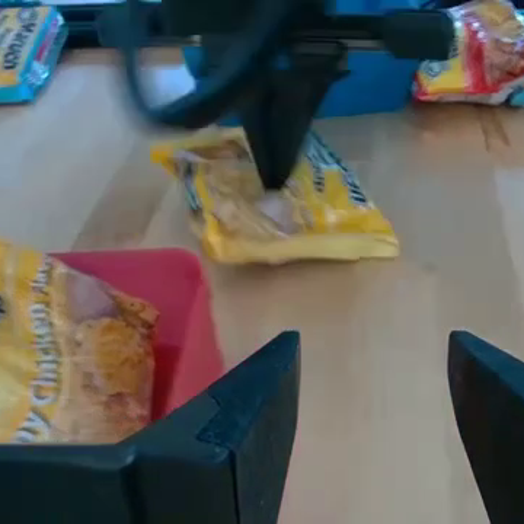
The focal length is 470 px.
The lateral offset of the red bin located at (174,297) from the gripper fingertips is 8.5 centimetres left.
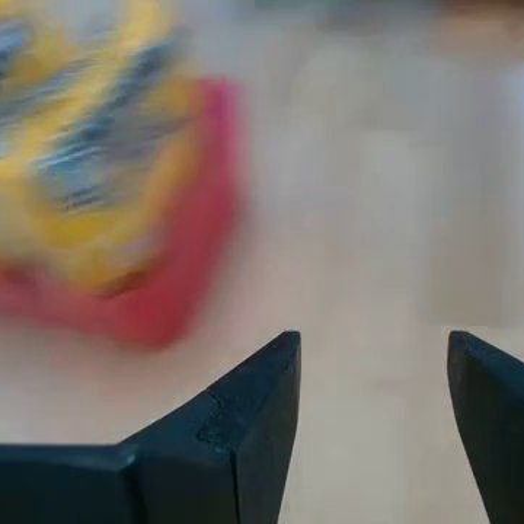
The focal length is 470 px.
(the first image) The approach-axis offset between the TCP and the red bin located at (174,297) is 11.2 centimetres.
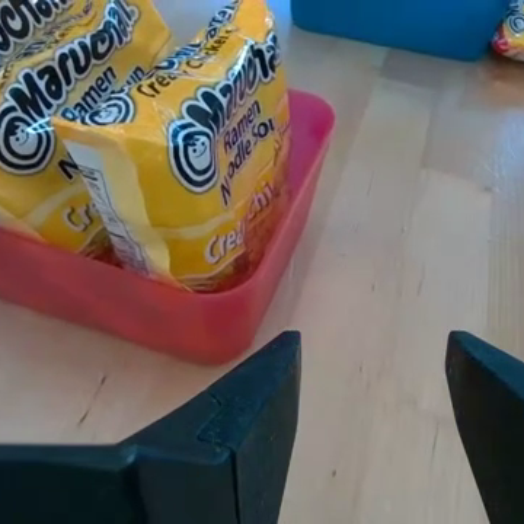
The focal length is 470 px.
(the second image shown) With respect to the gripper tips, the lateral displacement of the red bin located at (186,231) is 7.2 centimetres left.
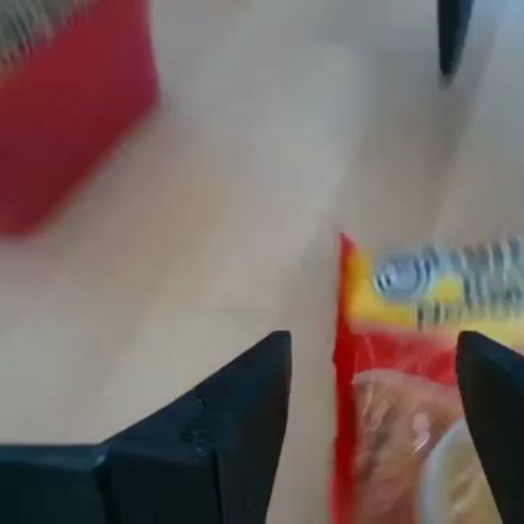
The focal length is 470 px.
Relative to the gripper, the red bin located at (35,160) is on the left.
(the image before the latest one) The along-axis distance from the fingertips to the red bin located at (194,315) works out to 5.2 centimetres.
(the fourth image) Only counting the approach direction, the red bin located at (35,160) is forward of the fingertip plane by 9.3 centimetres.
